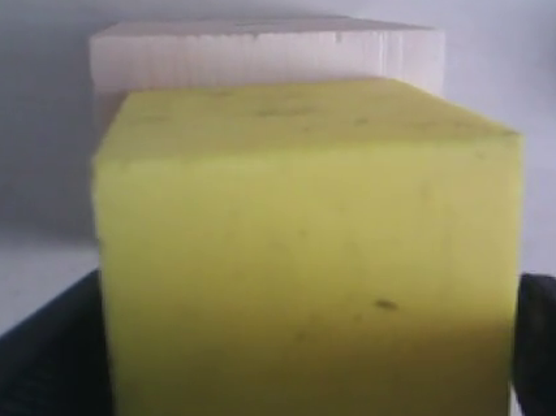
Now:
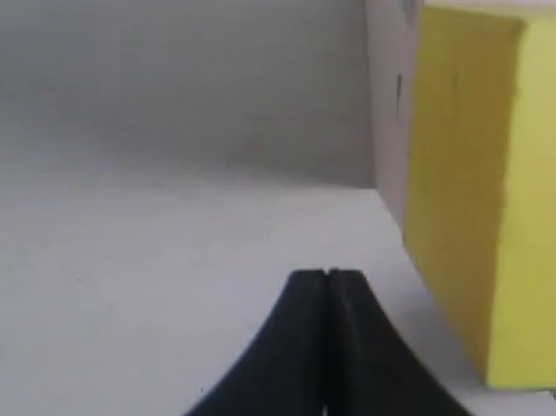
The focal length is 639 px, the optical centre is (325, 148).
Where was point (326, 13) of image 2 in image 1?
[80, 62]
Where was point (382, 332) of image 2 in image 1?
on the gripper
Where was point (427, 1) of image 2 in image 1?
[96, 82]
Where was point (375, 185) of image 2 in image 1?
hidden
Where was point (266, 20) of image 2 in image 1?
[9, 68]
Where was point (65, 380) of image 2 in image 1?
out of view
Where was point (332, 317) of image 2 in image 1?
on the gripper
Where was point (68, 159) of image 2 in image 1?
out of view
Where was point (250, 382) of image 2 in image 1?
on the gripper
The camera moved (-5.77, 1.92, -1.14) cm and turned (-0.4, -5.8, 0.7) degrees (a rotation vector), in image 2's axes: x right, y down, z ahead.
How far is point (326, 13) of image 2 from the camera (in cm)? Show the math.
In image 1: (80, 62)
Lens distortion: small
Without the rotation = (80, 62) rotated by (0.4, 5.8, -0.7) degrees = (150, 63)
Disparity in x = 150 − 326 = -176 px
Pixels from centre = 150 − 325 = -175 px
Depth = (focal length × move right − pixels from centre × move ahead) / disparity = (639 × (-5.77) − (-175) × (-1.14)) / (-176) = (-3687.03 − 199.5) / (-176) = -3886.53 / (-176) = 22.1 cm
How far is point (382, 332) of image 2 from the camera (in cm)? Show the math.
In image 1: it moves with the camera, so can't triangulate
Estimated depth ≈ 9.2 cm
